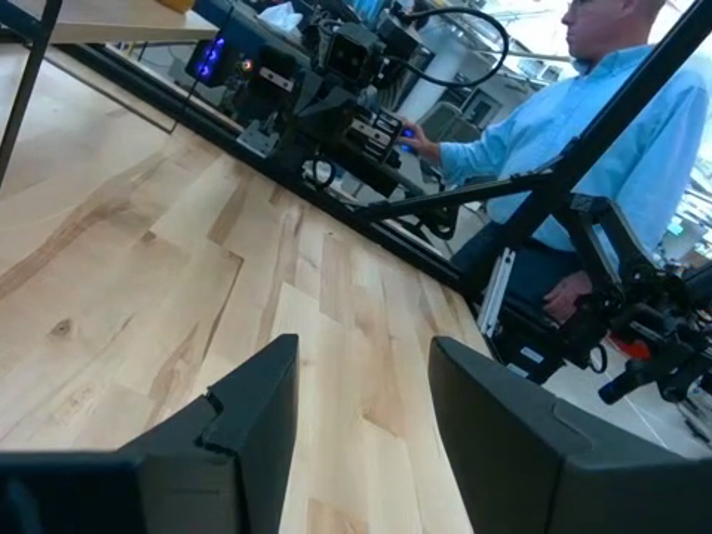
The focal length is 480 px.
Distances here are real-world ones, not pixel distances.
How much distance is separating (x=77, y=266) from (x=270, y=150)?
469 millimetres

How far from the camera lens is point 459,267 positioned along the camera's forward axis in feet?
2.830

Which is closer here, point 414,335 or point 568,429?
point 568,429

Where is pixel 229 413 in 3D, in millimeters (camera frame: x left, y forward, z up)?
(18, 67, -21)

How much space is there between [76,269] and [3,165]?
0.265ft

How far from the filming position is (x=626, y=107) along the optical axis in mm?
704

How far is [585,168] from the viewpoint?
0.742 metres

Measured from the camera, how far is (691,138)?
0.844m

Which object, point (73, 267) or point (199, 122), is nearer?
point (73, 267)

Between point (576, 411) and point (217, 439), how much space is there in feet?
0.168

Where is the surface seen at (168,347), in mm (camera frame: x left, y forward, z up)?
(123, 306, -53)

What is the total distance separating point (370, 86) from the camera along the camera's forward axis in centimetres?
52.4

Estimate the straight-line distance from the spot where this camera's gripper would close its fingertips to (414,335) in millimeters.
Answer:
439

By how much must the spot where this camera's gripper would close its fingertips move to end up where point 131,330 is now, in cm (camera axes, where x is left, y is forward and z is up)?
(14.7, 18.9, -2.0)

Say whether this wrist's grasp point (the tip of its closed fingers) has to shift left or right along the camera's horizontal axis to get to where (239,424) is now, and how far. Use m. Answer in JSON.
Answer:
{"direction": "left", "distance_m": 0.018}

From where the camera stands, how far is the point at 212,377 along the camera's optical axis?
1.020 feet

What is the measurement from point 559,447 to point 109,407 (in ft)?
0.835

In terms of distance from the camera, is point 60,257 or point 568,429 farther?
point 60,257

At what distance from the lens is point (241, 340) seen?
353 millimetres

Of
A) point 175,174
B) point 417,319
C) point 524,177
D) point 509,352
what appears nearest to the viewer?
point 175,174

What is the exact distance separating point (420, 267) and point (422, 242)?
6.2cm

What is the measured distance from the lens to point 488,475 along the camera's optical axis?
0.078 meters

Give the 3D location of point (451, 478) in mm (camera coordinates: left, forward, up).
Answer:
(-75, 383, -167)

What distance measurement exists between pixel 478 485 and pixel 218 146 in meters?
0.639

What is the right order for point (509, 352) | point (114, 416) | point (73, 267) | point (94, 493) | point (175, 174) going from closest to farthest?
point (94, 493)
point (114, 416)
point (73, 267)
point (175, 174)
point (509, 352)

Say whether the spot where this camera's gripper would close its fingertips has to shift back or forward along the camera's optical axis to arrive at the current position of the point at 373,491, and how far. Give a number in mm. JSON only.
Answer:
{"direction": "forward", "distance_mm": 213}

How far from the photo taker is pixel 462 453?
0.088m
